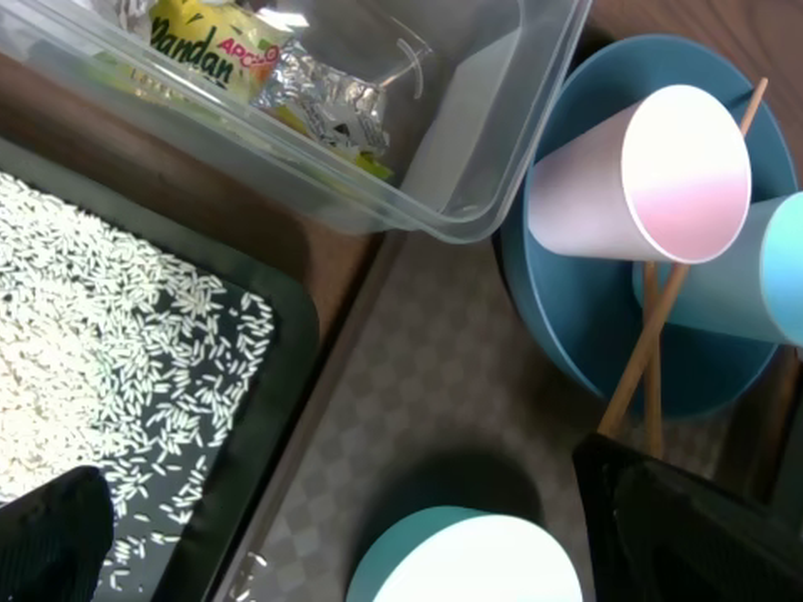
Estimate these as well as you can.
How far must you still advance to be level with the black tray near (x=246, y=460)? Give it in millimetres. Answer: roughly 120 millimetres
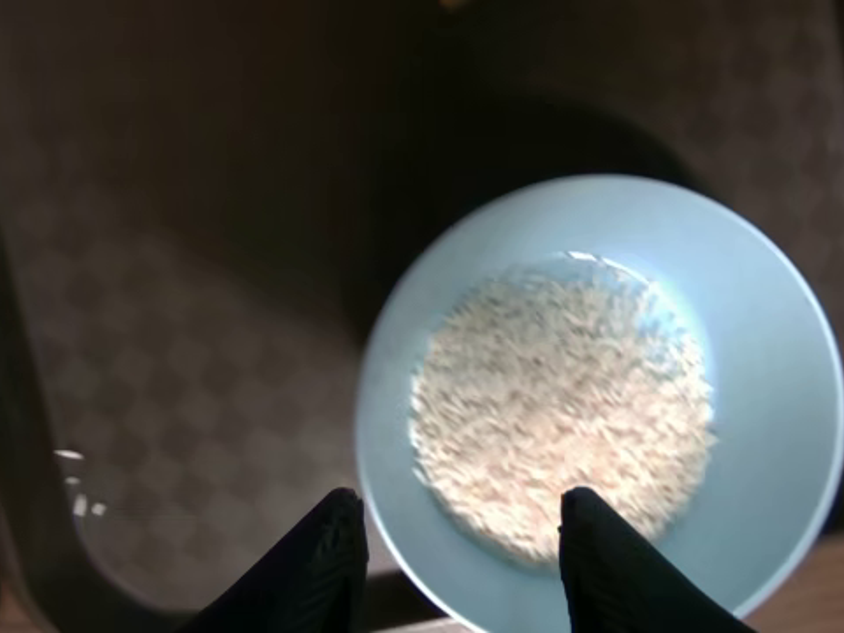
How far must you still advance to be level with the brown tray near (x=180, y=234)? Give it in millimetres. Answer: roughly 100 millimetres
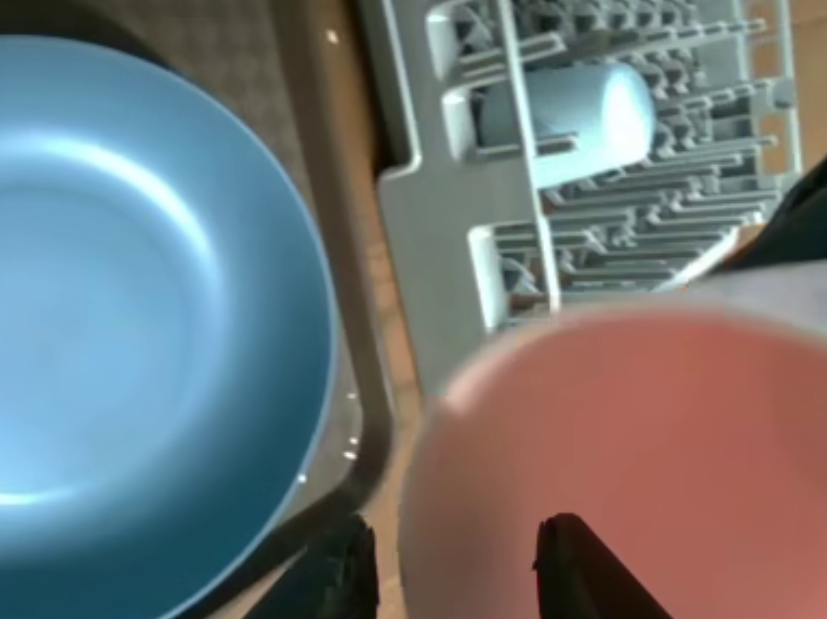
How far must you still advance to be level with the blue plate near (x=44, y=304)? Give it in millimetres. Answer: roughly 164 millimetres
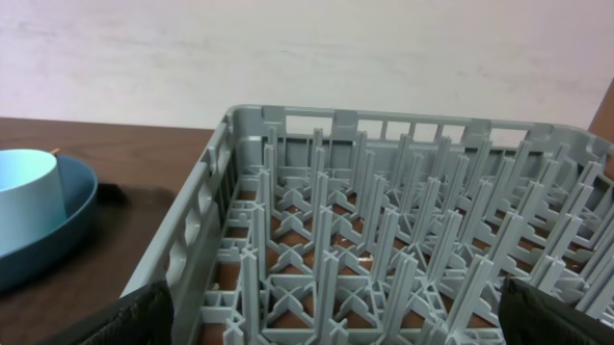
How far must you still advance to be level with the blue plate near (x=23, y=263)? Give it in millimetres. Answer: roughly 142 millimetres
